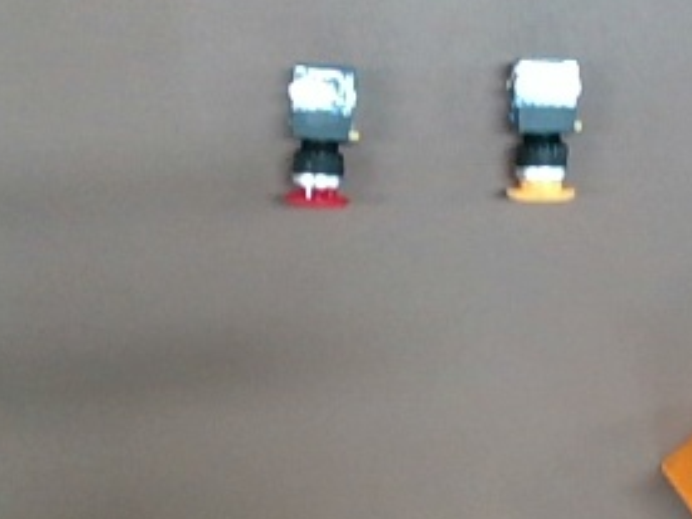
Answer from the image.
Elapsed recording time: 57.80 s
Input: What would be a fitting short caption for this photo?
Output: Two push-button switches on a plain surface
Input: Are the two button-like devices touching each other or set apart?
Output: They are set apart, with a gap between them.
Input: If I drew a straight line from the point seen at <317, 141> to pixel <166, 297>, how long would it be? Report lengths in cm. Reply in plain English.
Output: ~13.2 centimetres
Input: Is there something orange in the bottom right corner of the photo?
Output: Yes, there is.
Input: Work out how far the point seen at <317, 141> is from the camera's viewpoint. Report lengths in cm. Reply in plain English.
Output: Roughly 54.9 centimetres from the viewpoint.
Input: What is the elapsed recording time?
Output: The elapsed recording time is 57.80 s.
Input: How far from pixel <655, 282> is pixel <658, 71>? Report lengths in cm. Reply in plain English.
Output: 12.4 centimetres
